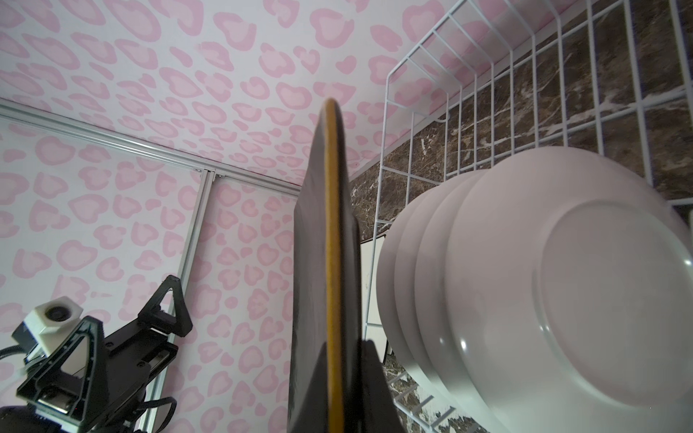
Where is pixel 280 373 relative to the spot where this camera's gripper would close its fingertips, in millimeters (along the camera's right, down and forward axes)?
(-201, 414, 674)

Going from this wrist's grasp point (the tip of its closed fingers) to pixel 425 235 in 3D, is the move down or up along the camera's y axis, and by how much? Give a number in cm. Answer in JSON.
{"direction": "up", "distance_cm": 3.7}

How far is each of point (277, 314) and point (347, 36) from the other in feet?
2.43

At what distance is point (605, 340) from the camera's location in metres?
0.14

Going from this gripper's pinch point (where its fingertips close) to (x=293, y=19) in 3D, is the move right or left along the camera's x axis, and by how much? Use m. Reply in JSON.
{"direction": "left", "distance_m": 0.075}

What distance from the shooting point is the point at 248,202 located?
2.704ft

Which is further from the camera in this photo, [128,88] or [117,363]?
[128,88]

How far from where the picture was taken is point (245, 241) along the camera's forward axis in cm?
79.6

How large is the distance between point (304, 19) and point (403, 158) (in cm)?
29.6

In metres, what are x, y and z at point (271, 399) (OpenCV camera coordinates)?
(-0.224, 0.523, 0.741)

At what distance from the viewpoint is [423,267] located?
179 mm

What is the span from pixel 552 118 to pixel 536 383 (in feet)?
0.93

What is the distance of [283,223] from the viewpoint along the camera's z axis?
0.87m

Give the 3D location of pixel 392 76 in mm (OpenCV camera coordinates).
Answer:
(86, -234, 430)

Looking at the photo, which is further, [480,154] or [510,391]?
[480,154]

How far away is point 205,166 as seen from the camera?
2.471 feet

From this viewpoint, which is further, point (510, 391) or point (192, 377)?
point (192, 377)

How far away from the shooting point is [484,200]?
16.4 cm

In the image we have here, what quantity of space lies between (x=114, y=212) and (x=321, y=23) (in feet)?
2.31

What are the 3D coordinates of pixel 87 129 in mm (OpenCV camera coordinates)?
(-681, -218, 639)

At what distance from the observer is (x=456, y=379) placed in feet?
0.53

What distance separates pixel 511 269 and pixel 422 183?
12.98 inches

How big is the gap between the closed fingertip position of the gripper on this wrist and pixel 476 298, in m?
0.10

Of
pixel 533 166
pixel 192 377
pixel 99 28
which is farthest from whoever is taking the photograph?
pixel 192 377

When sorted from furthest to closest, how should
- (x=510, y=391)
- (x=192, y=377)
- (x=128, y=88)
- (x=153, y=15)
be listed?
(x=192, y=377), (x=128, y=88), (x=153, y=15), (x=510, y=391)

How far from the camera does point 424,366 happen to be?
0.18 meters

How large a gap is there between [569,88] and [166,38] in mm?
595
